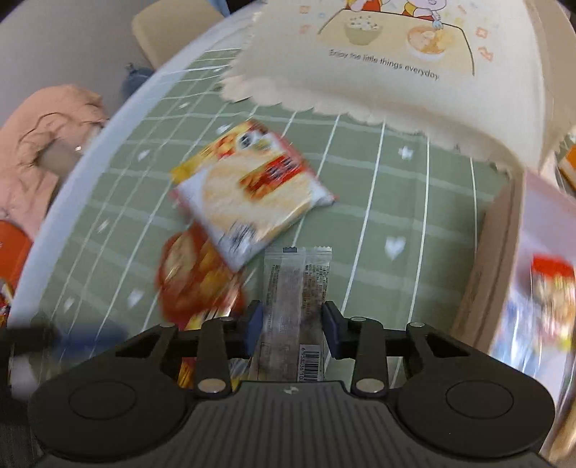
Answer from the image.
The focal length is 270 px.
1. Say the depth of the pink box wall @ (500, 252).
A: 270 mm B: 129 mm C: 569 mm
B
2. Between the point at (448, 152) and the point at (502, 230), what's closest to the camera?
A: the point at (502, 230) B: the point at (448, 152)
A
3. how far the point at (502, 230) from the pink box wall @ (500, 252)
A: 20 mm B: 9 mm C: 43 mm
A
